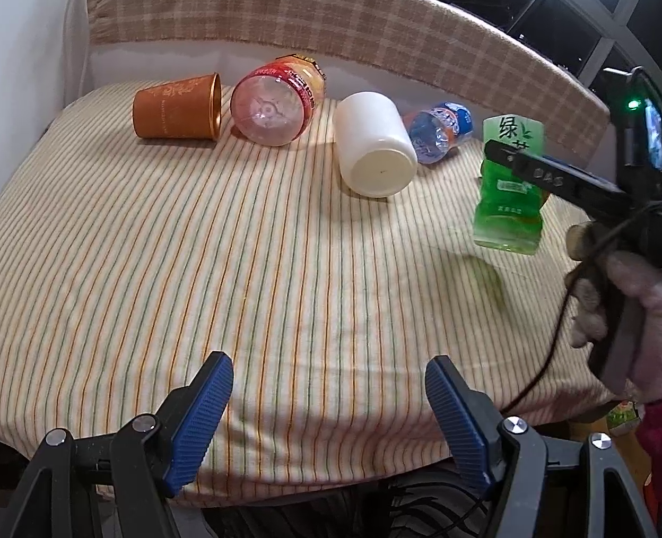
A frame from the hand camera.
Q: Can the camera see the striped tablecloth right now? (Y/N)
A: Y
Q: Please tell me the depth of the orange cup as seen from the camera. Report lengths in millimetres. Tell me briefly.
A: That's 247 millimeters.
